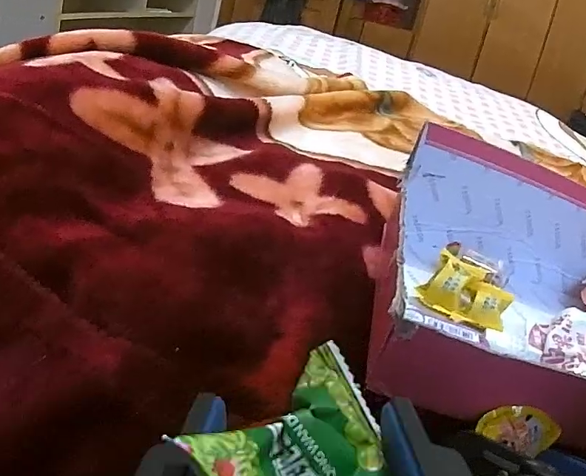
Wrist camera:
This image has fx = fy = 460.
<question>Looking at this photo, what's the depth of the white shelf at (74,1)? Use inches. Number only.</question>
<answer>50.1</answer>
<question>For the log: distance between the dark red floral blanket at (61,230) and the white shelf at (74,1)? Use inches. Number only.</question>
<answer>58.8</answer>
<question>Compute the depth of the dark red floral blanket at (61,230) in camera coordinates. Use inches. Number only.</question>
<answer>7.8</answer>
<question>I'd like the distance from the camera to the spot at pixel (315,82). Use inches. Number only.</question>
<answer>23.7</answer>
<question>Guess how far the spot at pixel (539,77) is from the lens. Use inches. Number only.</question>
<answer>98.3</answer>
<question>In this picture, how far from the camera is the spot at pixel (411,233)? Use inches. Number only.</question>
<answer>13.1</answer>
<question>How far does the camera sit from the spot at pixel (259,281)? Use inches. Number only.</question>
<answer>9.4</answer>
